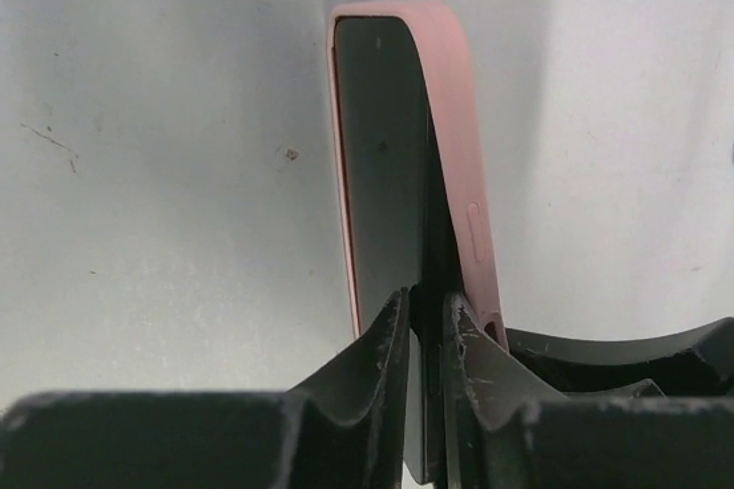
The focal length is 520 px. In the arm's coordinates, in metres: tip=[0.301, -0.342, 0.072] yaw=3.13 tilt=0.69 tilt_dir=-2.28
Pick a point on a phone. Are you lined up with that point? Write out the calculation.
Phone: pixel (403, 101)
Spot straight below the gripper: (383, 267)
Error right in the picture ≈ -0.002 m
Error up in the picture ≈ 0.056 m
Picture right, in the arm's axes = (cos(yaw), sin(yaw)) = (cos(3.13), sin(3.13)) = (-1.000, 0.012)
Picture up, in the arm's axes = (-sin(yaw), cos(yaw)) = (-0.012, -1.000)
Move = error right * picture right + error up * picture up = -0.002 * (-1.000, 0.012) + 0.056 * (-0.012, -1.000) = (0.001, -0.056) m
New position = tip + move = (0.301, -0.342) + (0.001, -0.056) = (0.302, -0.398) m
Distance to move = sqrt(0.001^2 + (-0.056)^2) = 0.056 m
Lined up (within 0.02 m)? 0.056 >= 0.02, so no
